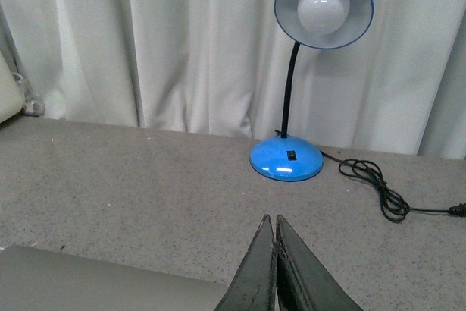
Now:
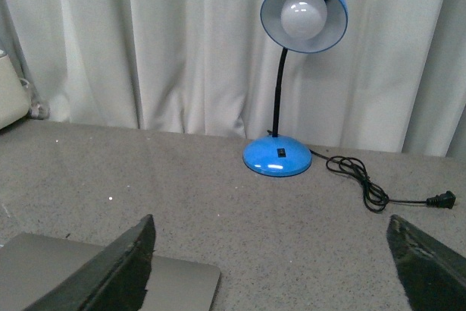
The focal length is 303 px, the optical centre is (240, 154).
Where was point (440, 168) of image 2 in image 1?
[460, 172]
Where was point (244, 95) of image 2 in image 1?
[251, 93]
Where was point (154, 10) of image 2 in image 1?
[156, 1]
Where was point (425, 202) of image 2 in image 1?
[447, 211]
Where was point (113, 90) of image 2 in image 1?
[111, 87]
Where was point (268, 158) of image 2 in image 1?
[277, 160]
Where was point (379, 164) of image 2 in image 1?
[395, 167]
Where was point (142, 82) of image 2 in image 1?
[143, 78]
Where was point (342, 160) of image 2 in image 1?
[356, 163]
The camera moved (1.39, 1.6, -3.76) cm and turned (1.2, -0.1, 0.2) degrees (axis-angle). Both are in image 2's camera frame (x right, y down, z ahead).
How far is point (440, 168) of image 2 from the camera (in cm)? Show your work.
In image 1: (460, 172)
Lens distortion: small
Corrected for the turn = (460, 172) rotated by (-1.2, 0.1, -0.2) degrees = (461, 178)
Disparity in x = 461 - 440 = 21 px
Pixels from centre = 461 - 240 = 221 px
Depth = (focal length · move right - pixels from centre · move ahead) / disparity = (303 · 1.39 - 221 · (-3.76)) / 21 = (421.17 - (-830.96)) / 21 = 1252.13 / 21 = 59.6 cm
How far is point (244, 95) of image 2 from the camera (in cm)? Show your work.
In image 1: (251, 93)
Lens distortion: small
Corrected for the turn = (251, 93) rotated by (-1.2, 0.1, -0.2) degrees = (251, 100)
Disparity in x = 251 - 244 = 7 px, too small to triangulate
Estimated depth ≈ 65.7 cm
